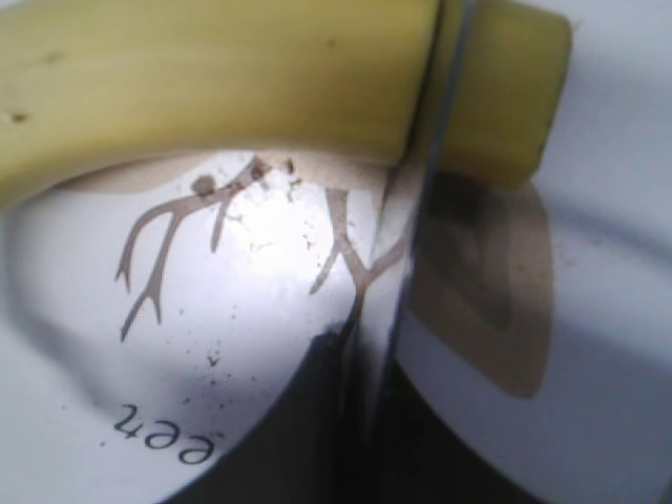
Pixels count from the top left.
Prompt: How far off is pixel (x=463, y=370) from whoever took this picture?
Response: 0.114 m

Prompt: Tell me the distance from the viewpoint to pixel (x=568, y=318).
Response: 0.112 m

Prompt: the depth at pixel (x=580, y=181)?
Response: 0.108 m

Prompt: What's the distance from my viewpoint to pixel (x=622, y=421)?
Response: 0.114 m

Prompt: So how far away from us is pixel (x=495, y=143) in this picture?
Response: 0.081 m

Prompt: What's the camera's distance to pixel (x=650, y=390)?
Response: 0.113 m

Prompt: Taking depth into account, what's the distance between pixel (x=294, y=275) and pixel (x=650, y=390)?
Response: 0.081 m

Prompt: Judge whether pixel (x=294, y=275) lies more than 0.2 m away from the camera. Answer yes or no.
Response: no

